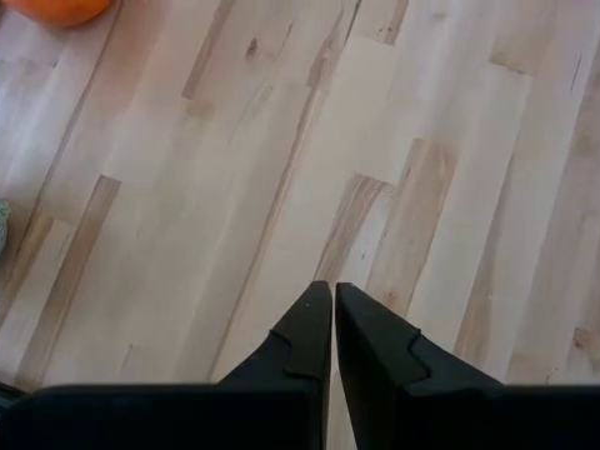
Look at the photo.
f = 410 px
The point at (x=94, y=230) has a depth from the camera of 36.9 cm.
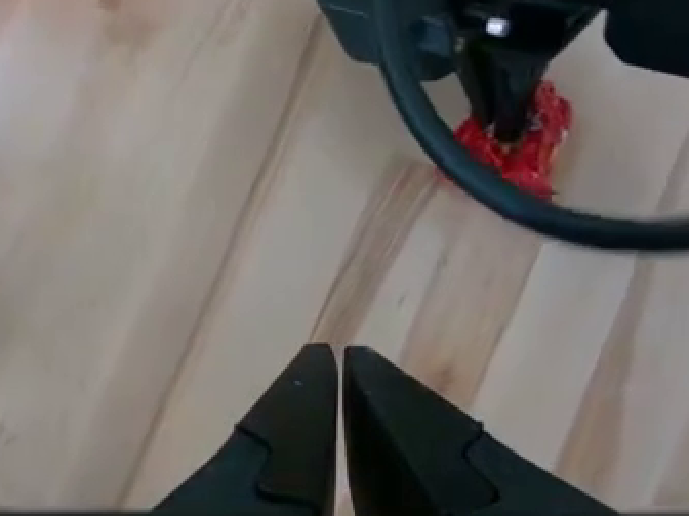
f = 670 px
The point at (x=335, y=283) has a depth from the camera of 33.5 cm.
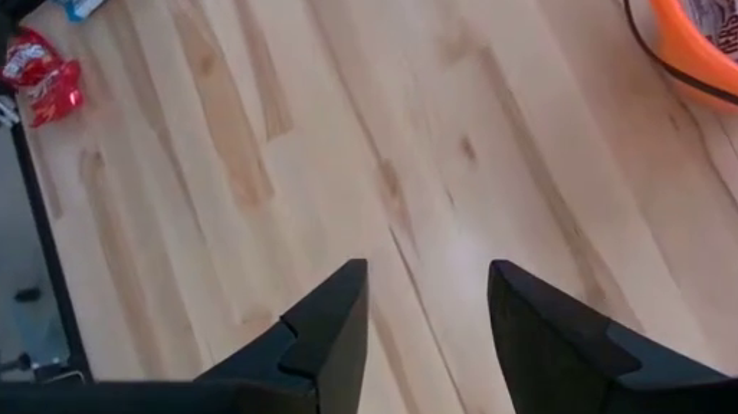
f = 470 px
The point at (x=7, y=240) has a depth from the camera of 181.6 cm.
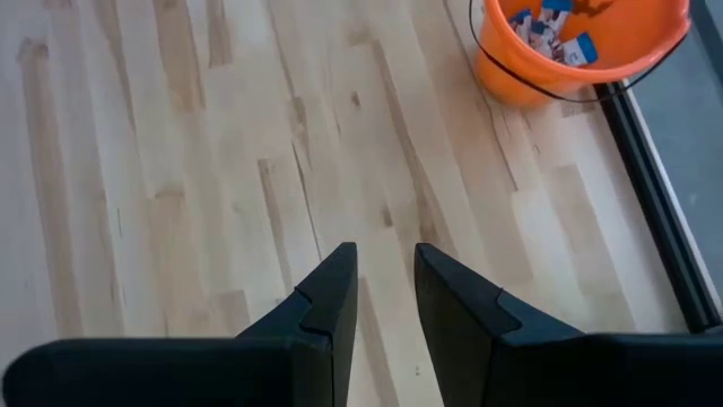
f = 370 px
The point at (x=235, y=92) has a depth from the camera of 43.6 cm.
